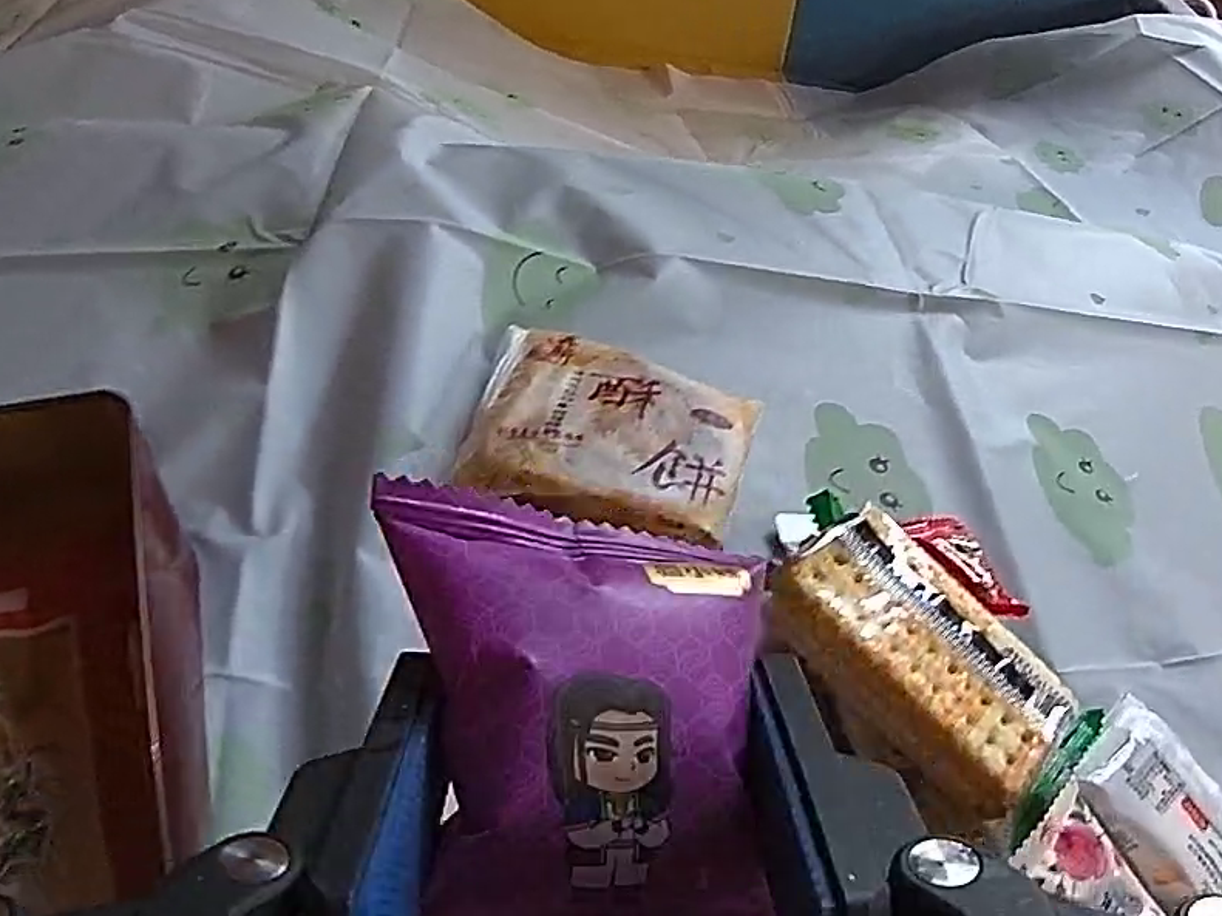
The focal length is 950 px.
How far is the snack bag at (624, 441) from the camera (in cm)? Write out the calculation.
True span ≈ 7.7 cm
Edges: (482, 399), (740, 476)
Apparent span = √((740 - 482)² + (476 - 399)²) = 269 px
Depth = focal length × true span / apparent span = 950 × 7.7 / 269 = 27.2 cm
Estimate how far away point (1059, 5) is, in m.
0.811
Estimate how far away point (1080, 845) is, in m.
0.200
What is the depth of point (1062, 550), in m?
0.294
